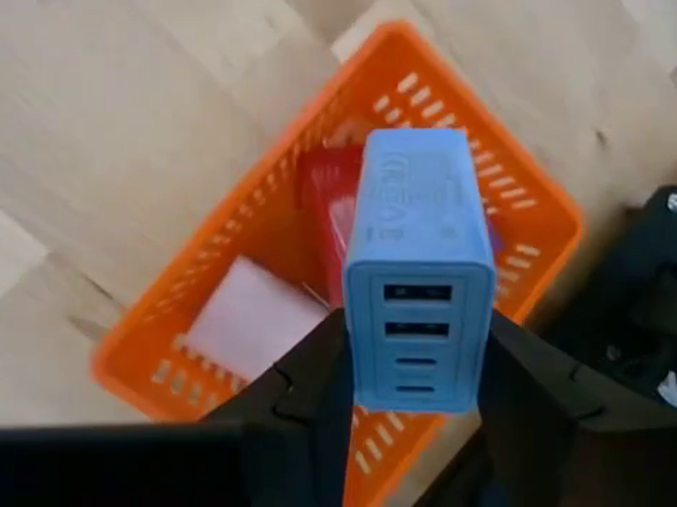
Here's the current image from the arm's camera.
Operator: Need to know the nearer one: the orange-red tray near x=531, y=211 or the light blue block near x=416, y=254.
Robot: the light blue block
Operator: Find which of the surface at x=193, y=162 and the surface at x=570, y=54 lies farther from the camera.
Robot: the surface at x=570, y=54
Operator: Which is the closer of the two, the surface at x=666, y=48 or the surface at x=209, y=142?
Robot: the surface at x=209, y=142
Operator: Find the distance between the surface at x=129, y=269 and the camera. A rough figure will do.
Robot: 195 millimeters
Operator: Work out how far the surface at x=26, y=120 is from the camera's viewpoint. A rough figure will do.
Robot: 183 millimeters
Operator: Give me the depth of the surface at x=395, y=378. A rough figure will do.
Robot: 93 millimeters
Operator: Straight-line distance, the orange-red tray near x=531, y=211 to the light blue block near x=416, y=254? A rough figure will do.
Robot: 131 millimeters
